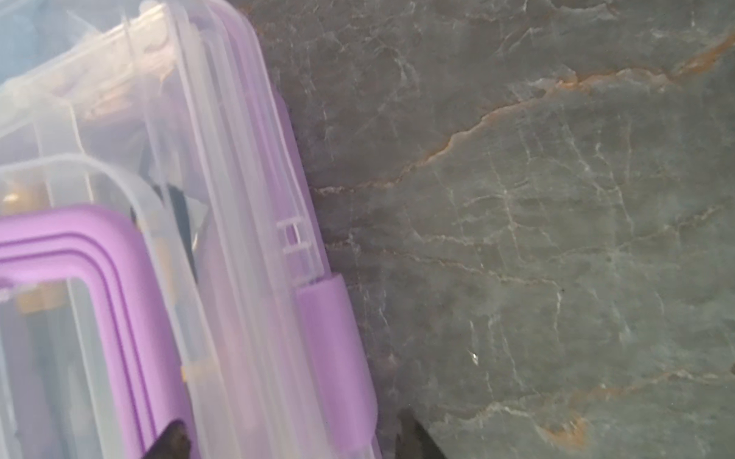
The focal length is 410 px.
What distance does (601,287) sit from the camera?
20.5 centimetres

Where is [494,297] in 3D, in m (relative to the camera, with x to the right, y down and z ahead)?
(0.056, 0.029, 0.207)

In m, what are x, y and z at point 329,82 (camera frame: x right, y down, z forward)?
(-0.021, -0.072, 0.213)

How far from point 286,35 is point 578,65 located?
0.140 m

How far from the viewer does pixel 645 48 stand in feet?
0.675

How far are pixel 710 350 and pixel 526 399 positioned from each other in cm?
7.4

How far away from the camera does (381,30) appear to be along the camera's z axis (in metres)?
0.212

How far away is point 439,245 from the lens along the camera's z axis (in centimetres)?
20.9

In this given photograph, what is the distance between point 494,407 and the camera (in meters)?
0.207

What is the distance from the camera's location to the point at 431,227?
0.209m

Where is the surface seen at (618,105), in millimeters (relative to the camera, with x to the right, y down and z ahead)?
(108, -52, 206)

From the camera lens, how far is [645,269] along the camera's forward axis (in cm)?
20.5

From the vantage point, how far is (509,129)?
208 mm

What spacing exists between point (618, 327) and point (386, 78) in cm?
14.8

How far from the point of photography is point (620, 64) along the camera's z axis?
20.6 centimetres

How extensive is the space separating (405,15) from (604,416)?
0.637ft

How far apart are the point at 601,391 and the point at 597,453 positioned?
25mm

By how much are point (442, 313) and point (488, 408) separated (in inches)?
1.73
